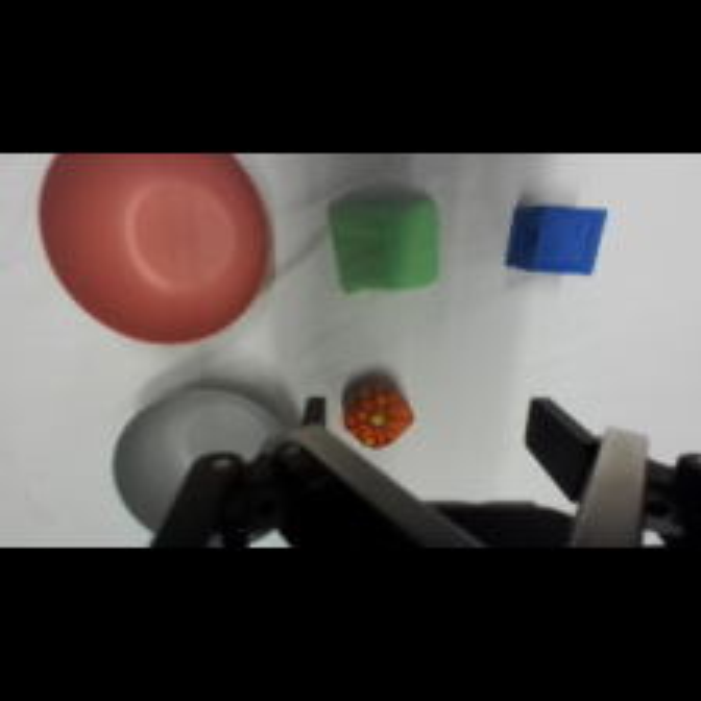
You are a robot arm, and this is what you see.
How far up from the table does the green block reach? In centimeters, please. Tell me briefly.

I'd say 4.1 cm.

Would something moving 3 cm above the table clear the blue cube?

no

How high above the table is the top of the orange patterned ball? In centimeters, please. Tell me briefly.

Its top is 5.1 cm up.

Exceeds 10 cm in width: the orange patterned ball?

no

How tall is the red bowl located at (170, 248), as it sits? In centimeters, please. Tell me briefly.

It's 5.5 cm tall.

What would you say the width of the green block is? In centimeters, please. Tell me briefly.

Just about 9.1 cm.

